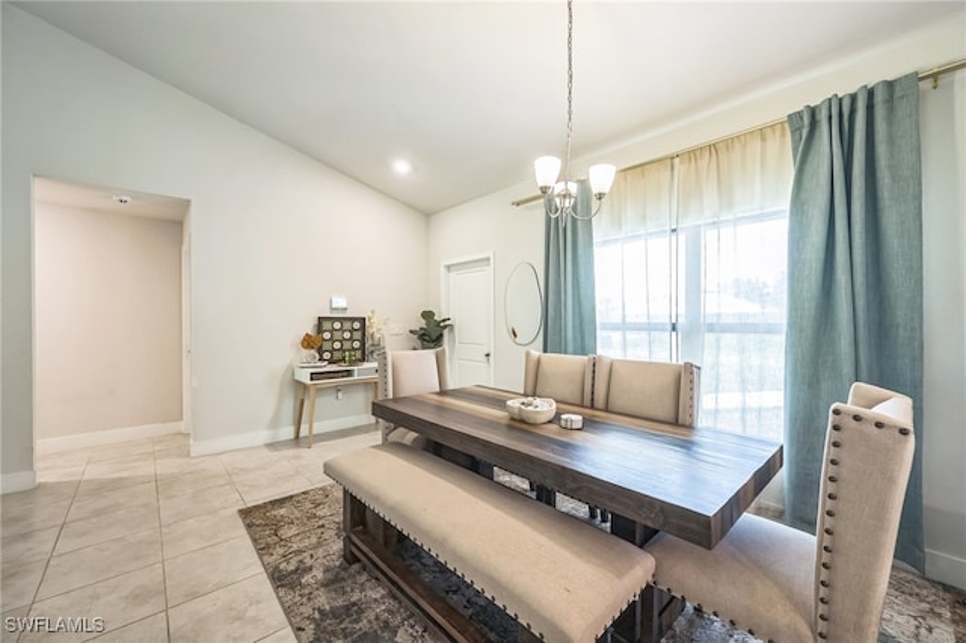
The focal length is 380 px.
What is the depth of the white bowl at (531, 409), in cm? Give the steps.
Endpoints: (506, 410), (556, 410)
True size ~ 24.8 cm
Size in pixels = 556 - 506 = 50 px
Distance = focal length * true size / size in pixels = 380 * 24.8 / 50 = 188.5 cm
